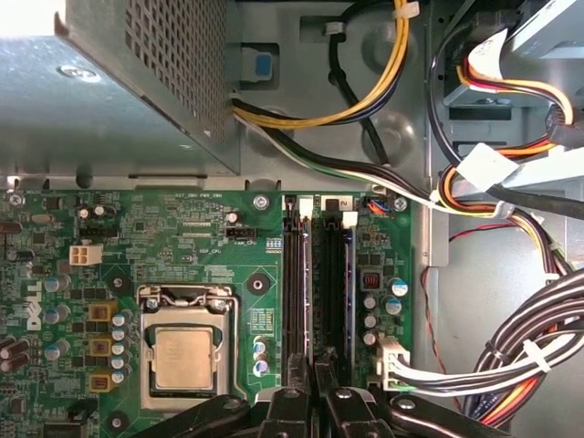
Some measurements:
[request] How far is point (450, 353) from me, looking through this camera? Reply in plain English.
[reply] Looks like 0.205 meters.
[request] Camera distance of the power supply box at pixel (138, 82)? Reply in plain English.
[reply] Roughly 0.075 meters from the viewpoint.
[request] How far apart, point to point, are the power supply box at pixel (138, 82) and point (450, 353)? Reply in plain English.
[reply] Just about 0.207 meters.
